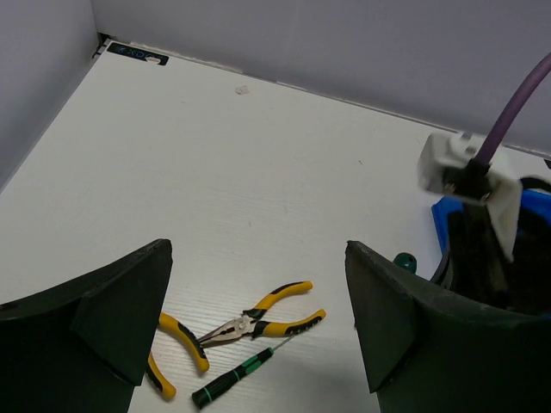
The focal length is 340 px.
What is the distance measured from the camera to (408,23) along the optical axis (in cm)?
61.1

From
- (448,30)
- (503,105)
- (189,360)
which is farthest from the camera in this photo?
(503,105)

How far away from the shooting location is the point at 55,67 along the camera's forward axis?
0.550m

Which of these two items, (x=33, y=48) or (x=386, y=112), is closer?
(x=33, y=48)

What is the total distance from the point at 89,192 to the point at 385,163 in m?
0.499

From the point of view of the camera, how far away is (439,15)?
59.4cm

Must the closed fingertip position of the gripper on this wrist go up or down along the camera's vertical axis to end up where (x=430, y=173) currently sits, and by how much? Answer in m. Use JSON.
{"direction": "up", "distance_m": 0.038}

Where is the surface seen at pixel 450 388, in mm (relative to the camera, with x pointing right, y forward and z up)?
(36, 66, -35)

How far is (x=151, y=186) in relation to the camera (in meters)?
0.486

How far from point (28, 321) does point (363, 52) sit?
2.370 feet

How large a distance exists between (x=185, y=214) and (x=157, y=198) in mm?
47

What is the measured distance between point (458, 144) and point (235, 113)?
1.550 feet

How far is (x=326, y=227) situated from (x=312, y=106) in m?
0.288

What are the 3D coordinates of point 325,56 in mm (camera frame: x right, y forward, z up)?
(114, 676, 308)

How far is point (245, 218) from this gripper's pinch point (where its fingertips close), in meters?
0.343

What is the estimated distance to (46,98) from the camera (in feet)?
1.768

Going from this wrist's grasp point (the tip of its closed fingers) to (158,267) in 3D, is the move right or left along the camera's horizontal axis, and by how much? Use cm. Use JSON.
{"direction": "left", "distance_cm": 3.8}

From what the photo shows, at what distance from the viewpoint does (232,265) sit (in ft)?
1.457

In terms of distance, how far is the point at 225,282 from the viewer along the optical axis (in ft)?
1.406

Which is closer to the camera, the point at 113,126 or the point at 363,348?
the point at 363,348

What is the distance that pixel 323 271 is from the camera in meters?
0.471

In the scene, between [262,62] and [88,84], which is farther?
[262,62]

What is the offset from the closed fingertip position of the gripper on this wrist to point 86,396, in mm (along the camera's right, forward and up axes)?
(-40, -66, -30)

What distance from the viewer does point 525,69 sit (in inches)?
25.90

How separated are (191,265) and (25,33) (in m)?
0.398

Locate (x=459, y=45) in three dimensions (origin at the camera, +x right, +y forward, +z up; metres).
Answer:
(0.360, 0.633, 0.312)

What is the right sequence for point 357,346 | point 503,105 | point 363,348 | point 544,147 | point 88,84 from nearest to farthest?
point 363,348 → point 357,346 → point 88,84 → point 503,105 → point 544,147
